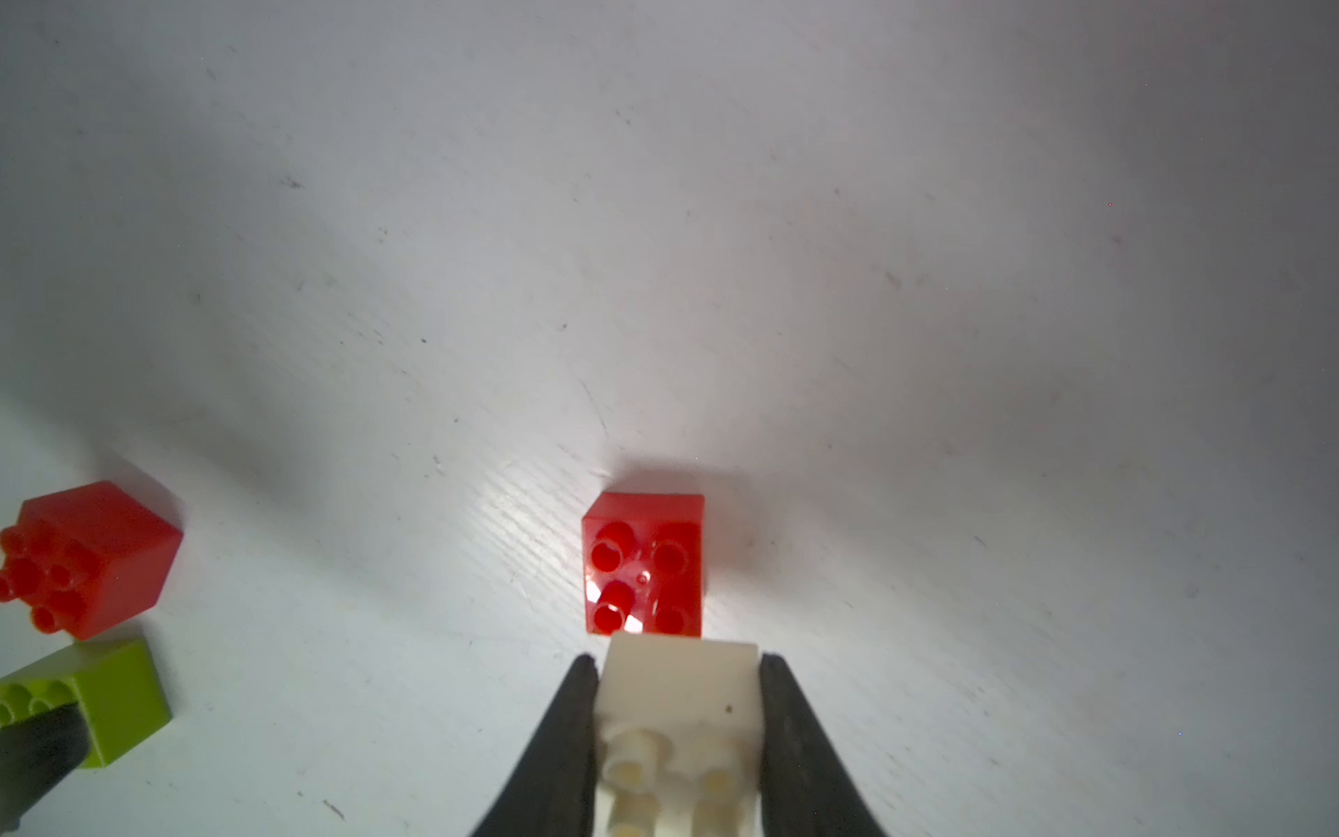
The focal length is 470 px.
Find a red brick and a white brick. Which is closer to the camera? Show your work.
Red brick: pixel (644, 565), depth ≈ 12.1 cm
White brick: pixel (678, 697), depth ≈ 8.4 cm
Compare the depths: 8.4 < 12.1
Closer: white brick
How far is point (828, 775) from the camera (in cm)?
6.5
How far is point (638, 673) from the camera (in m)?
0.087
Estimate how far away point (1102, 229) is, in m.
0.116
